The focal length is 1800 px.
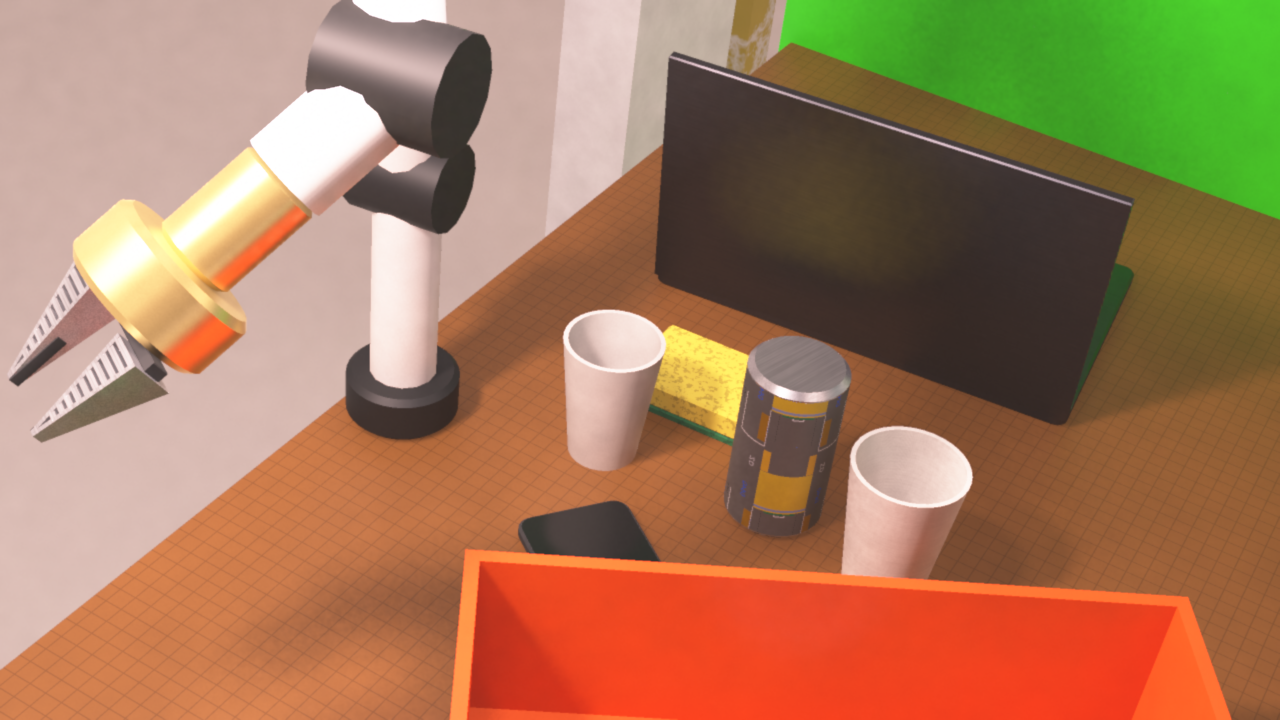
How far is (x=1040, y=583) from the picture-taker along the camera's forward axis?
1.170 meters

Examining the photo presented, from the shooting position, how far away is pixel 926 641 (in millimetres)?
1005

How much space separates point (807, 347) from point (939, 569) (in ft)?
0.564

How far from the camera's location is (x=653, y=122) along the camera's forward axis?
2215 millimetres

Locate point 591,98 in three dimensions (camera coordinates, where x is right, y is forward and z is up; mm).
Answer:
(-58, 2158, 314)

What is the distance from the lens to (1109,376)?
135.8cm

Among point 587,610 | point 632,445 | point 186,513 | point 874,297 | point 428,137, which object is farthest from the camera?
point 186,513

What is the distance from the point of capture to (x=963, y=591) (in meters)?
0.982

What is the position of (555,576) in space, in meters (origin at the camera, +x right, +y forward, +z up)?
(-0.046, 0.970, -0.117)

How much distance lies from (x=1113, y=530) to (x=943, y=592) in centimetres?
28.4

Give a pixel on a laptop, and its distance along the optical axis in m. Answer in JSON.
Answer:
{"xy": [887, 239], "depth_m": 1.261}

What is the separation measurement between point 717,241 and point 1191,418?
0.374 meters

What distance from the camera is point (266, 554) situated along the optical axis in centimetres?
111.8

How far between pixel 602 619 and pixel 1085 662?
275 mm

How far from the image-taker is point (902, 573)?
1.112 meters

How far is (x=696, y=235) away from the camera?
1.342 meters

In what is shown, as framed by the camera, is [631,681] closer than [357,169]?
No
